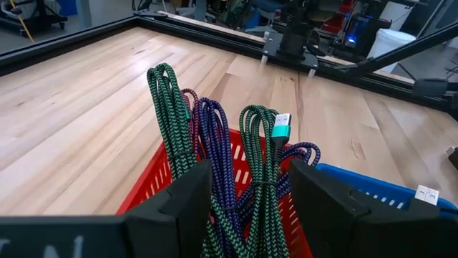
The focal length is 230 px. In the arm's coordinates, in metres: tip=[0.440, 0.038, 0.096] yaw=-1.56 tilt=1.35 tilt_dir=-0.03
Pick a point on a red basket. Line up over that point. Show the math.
Red basket: pixel (154, 179)
Spot straight below the gripper: (232, 229)
Error right in the picture ≈ -0.054 m
Error up in the picture ≈ 0.035 m
Picture right, in the arm's axes = (cos(yaw), sin(yaw)) = (cos(-1.56), sin(-1.56)) = (0.011, -1.000)
Picture up, in the arm's axes = (-sin(yaw), cos(yaw)) = (1.000, 0.011)
Move = error right * picture right + error up * picture up = -0.054 * (0.011, -1.000) + 0.035 * (1.000, 0.011) = (0.034, 0.054) m
New position = tip + move = (0.440, 0.038) + (0.034, 0.054) = (0.474, 0.092) m
Distance to move = sqrt(0.034^2 + 0.054^2) = 0.064 m
Already lined up (within 0.02 m)? 0.064 >= 0.02, so no
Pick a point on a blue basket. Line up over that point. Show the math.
Blue basket: pixel (391, 193)
Spot straight below the gripper: (232, 229)
Error right in the picture ≈ 0.129 m
Error up in the picture ≈ 0.046 m
Picture right, in the arm's axes = (cos(yaw), sin(yaw)) = (cos(-1.56), sin(-1.56)) = (0.011, -1.000)
Picture up, in the arm's axes = (-sin(yaw), cos(yaw)) = (1.000, 0.011)
Move = error right * picture right + error up * picture up = 0.129 * (0.011, -1.000) + 0.046 * (1.000, 0.011) = (0.047, -0.128) m
New position = tip + move = (0.440, 0.038) + (0.047, -0.128) = (0.487, -0.090) m
Distance to move = sqrt(0.047^2 + (-0.128)^2) = 0.136 m
Already lined up (within 0.02 m)? 0.136 >= 0.02, so no
